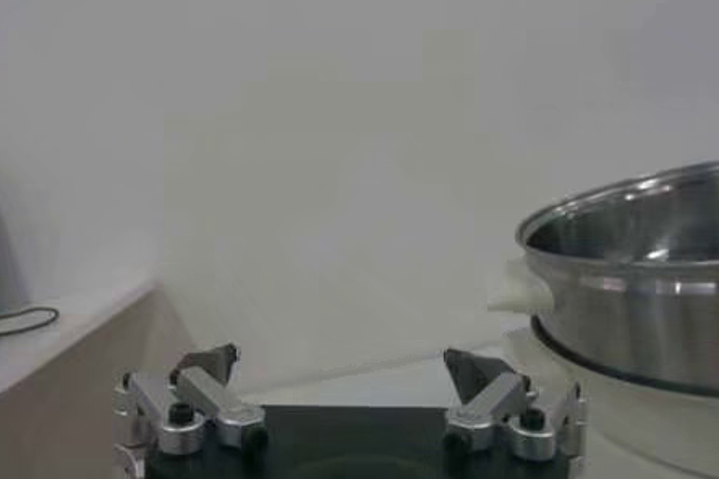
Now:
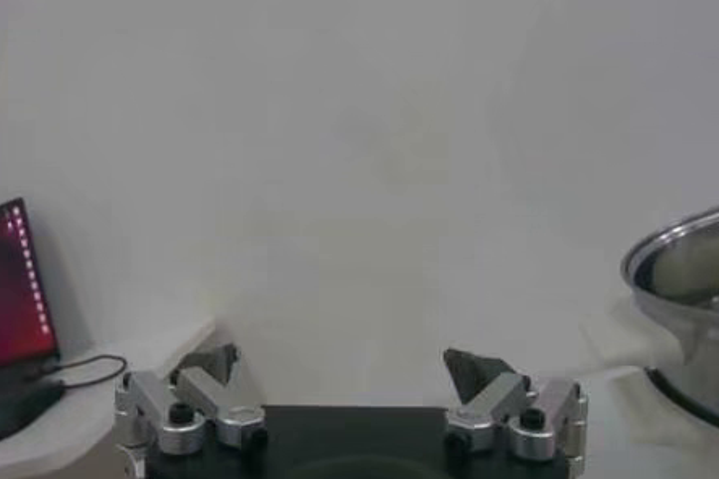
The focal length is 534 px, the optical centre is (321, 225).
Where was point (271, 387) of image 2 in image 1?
[205, 347]
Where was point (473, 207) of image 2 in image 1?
[405, 181]
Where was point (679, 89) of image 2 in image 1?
[596, 81]
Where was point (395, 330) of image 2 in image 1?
[327, 296]
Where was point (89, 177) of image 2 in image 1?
[31, 131]
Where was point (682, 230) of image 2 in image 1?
[576, 204]
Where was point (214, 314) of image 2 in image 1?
[150, 275]
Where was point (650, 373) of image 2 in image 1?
[532, 322]
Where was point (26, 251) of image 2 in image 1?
out of view
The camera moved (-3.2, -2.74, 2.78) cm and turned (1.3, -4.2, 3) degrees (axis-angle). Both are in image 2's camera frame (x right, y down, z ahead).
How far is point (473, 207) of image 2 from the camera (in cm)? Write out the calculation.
In image 1: (405, 181)
Lens distortion: small
With the camera's turn undone = (405, 181) rotated by (-1.3, 4.2, -3) degrees = (443, 187)
Disparity in x = 443 − 473 = -30 px
Pixels from centre = 443 − 321 = 122 px
Depth = (focal length × move right − pixels from centre × move ahead) ÷ disparity = (534 × (-3.2) − 122 × 2.78) ÷ (-30) = (-1708.8 − 339.16) ÷ (-30) = -2047.96 ÷ (-30) = 68.3 cm
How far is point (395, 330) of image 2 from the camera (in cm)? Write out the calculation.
In image 1: (327, 296)
Lens distortion: small
With the camera's turn undone = (327, 296) rotated by (-1.3, 4.2, -3) degrees = (370, 307)
Disparity in x = 370 − 395 = -25 px
Pixels from centre = 370 − 321 = 49 px
Depth = (focal length × move right − pixels from centre × move ahead) ÷ disparity = (534 × (-3.2) − 49 × 2.78) ÷ (-25) = (-1708.8 − 136.22) ÷ (-25) = -1845.02 ÷ (-25) = 73.8 cm
